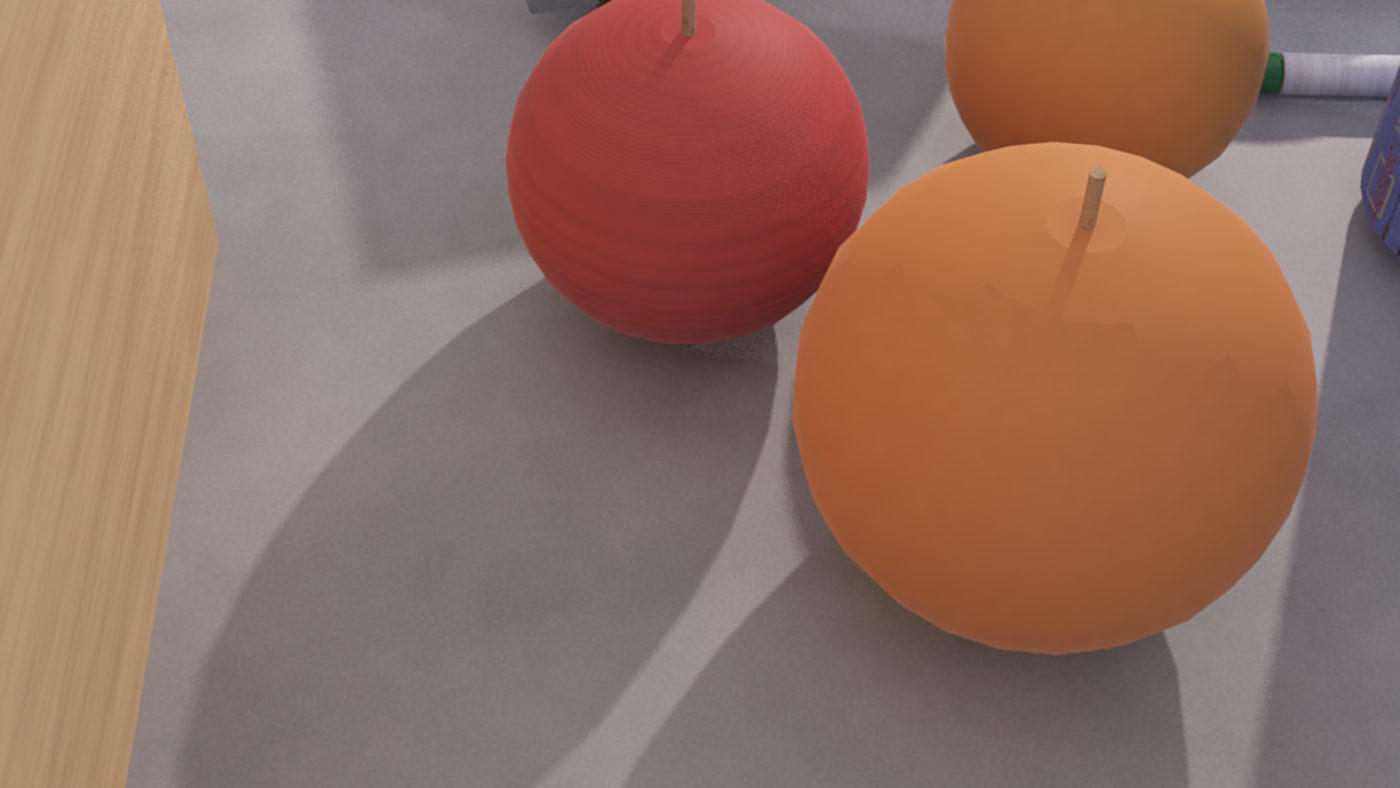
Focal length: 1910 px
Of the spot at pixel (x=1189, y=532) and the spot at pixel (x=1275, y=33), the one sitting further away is the spot at pixel (x=1275, y=33).
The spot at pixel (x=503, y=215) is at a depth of 39.1 cm.
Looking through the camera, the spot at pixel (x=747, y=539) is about 33.7 cm away.
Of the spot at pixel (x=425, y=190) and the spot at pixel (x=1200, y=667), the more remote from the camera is the spot at pixel (x=425, y=190).
